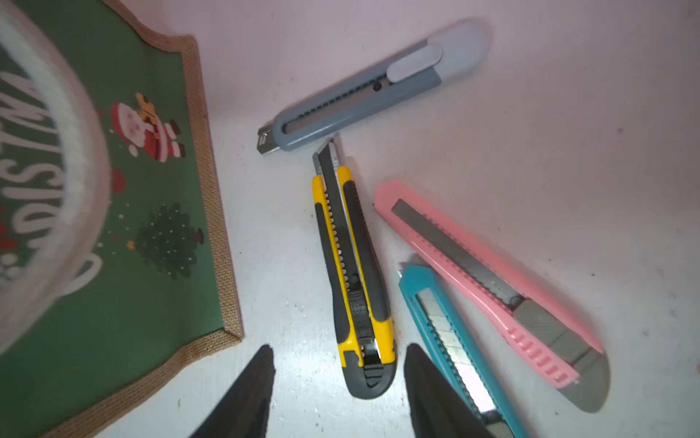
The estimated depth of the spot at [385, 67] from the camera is 16.4 centimeters.
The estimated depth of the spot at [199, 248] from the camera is 20.4 centimeters.
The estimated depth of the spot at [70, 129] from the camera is 8.7 centimeters.
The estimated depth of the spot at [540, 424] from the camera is 14.7 centimeters.
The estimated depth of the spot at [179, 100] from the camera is 21.5 centimeters.
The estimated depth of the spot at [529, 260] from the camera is 14.8 centimeters.
